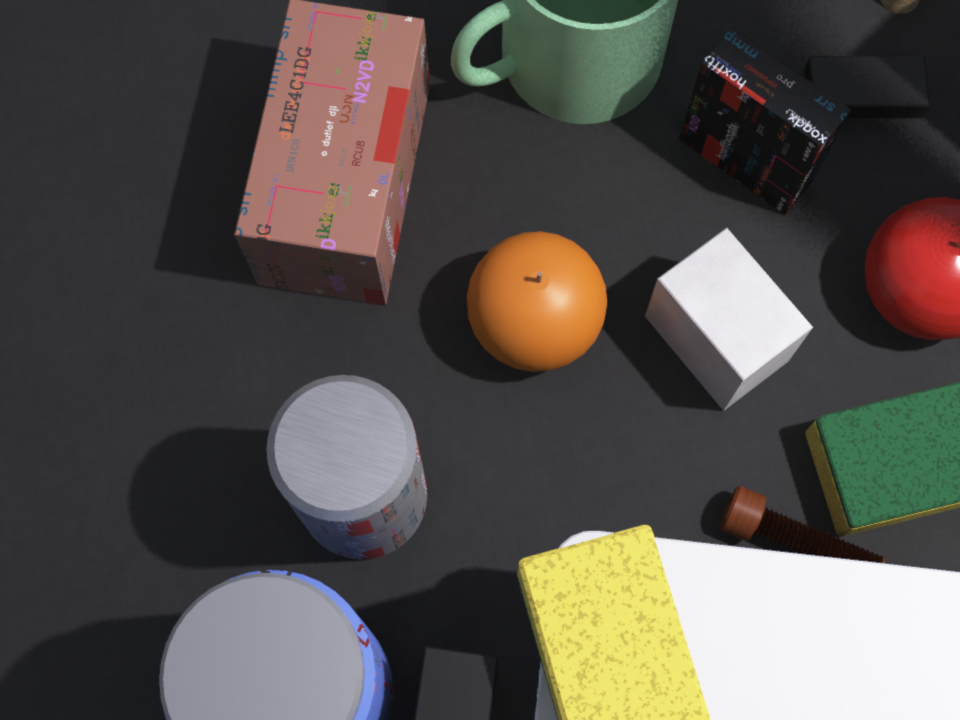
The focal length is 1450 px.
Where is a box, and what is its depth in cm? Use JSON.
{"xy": [335, 152], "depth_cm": 72.0}
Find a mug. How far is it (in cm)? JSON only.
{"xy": [572, 53], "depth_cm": 73.2}
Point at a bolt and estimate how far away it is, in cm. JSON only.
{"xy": [784, 529], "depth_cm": 72.6}
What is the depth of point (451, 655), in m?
0.63
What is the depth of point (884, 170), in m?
0.80
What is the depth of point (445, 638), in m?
0.73
